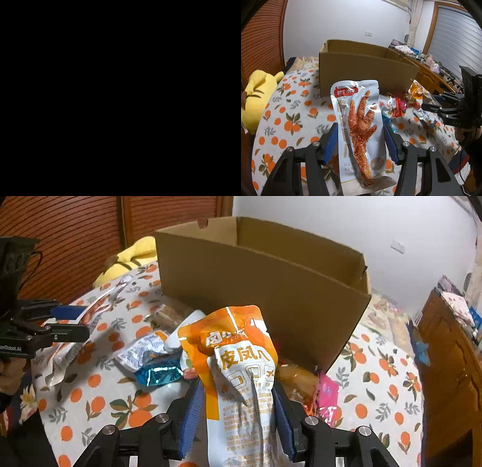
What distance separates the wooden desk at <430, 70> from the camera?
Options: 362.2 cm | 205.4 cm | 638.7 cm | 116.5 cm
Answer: 116.5 cm
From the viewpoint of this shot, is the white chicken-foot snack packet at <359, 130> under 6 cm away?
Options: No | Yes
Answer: No
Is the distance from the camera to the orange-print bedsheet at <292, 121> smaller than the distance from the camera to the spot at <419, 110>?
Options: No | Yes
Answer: Yes
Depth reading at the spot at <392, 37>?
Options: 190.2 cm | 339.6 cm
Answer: 190.2 cm
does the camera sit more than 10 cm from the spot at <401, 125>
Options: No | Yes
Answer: Yes
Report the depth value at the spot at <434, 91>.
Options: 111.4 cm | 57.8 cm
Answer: 111.4 cm
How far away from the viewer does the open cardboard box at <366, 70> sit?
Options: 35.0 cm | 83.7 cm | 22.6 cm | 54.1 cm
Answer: 22.6 cm
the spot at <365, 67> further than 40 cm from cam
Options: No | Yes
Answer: No
